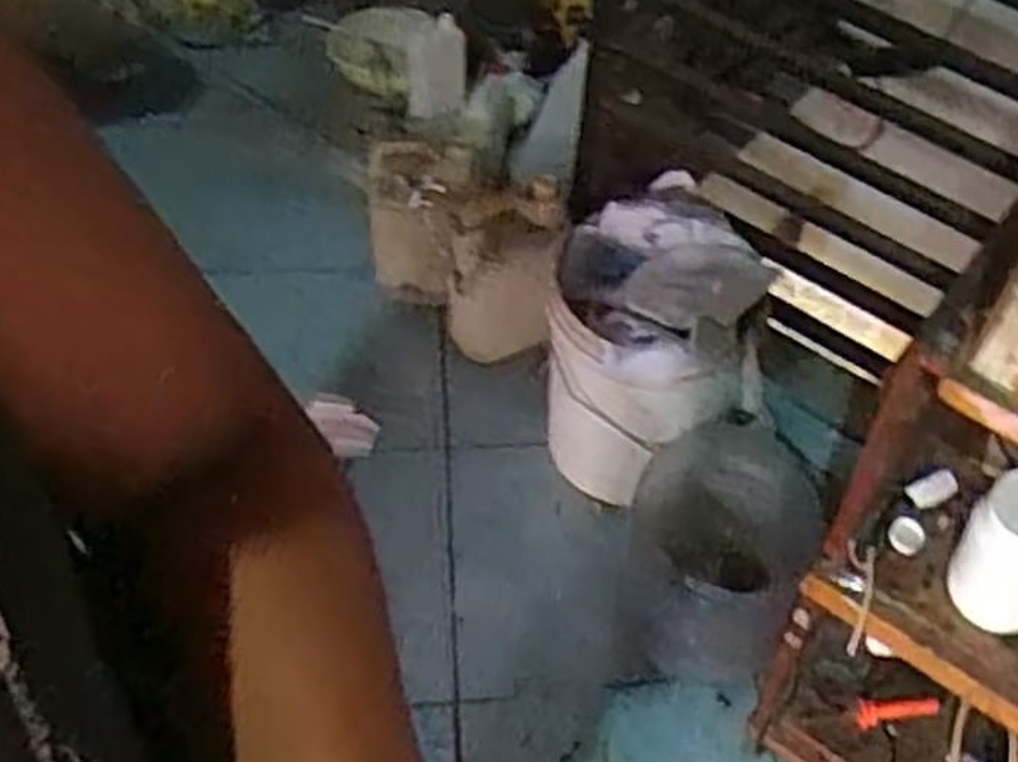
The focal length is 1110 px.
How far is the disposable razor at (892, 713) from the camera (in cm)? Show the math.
Edge pixels: (853, 716), (940, 710)
True size across the view ≈ 11.4 cm
Size in pixels = √((940 - 853)² + (716 - 710)²) = 87 px
Depth = focal length × true size / size in pixels = 1110 × 11.4 / 87 = 145.4 cm
